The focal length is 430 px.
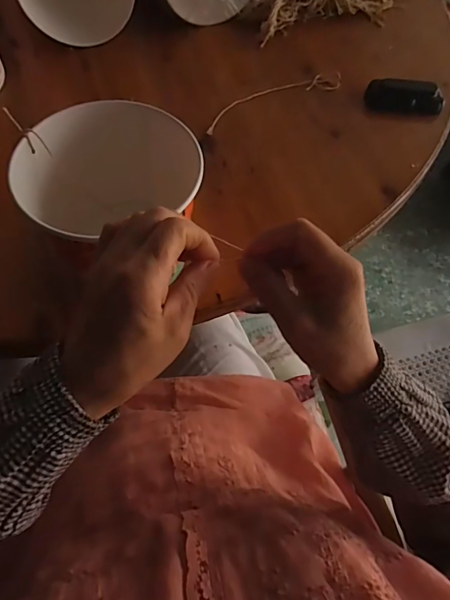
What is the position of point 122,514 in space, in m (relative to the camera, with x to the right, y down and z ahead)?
(-0.082, 0.170, 0.341)

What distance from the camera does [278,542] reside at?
0.276 m

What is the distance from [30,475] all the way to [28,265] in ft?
1.035

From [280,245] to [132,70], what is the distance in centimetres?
53.4

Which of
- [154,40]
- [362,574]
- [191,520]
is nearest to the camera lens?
[362,574]

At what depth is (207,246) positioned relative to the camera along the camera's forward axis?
0.857 feet

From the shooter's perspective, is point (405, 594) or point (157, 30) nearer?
point (405, 594)

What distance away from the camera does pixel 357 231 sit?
521 millimetres

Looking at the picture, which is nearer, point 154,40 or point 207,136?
point 207,136

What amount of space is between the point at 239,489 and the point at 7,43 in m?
0.725

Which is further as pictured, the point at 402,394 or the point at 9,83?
the point at 9,83

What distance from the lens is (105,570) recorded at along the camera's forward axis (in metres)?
0.273

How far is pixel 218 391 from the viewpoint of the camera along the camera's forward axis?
1.867 feet

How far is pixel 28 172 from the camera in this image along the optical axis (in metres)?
0.369

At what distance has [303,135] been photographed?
23.12 inches

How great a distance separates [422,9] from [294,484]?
81.6 cm

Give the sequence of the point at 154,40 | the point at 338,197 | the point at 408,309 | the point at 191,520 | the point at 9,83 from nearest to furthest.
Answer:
1. the point at 191,520
2. the point at 338,197
3. the point at 9,83
4. the point at 154,40
5. the point at 408,309

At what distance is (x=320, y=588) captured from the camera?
0.249 m

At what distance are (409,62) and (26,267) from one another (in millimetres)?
660

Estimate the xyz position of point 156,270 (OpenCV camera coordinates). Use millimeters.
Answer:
(-37, -16, 228)

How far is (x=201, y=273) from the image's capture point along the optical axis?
26.6 centimetres

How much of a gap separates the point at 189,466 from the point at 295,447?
148 mm

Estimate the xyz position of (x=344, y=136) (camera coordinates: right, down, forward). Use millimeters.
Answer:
(166, -228, 590)
